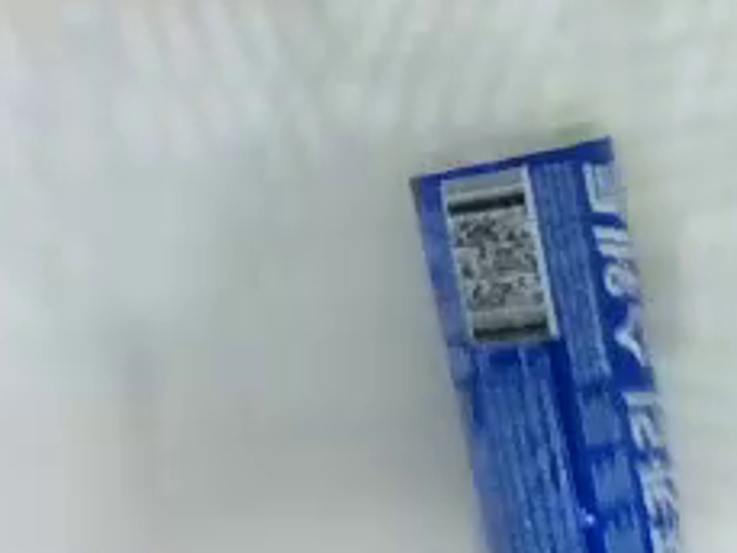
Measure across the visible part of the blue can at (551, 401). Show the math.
Real span ≈ 5.1 cm
Opposite edges: (464, 418), (654, 383)
Span in the image = √((654 - 464)² + (418 - 383)²) = 193 px
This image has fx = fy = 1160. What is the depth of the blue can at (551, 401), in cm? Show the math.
Depth = focal length · real span / span in the image = 1160 · 5.1 / 193 = 30.7 cm
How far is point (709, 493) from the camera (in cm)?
33.4
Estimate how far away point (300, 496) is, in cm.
32.6
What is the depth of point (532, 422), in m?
0.303
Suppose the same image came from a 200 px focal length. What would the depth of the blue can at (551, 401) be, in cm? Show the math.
Depth = focal length · real span / span in the image = 200 · 5.1 / 193 = 5.3 cm
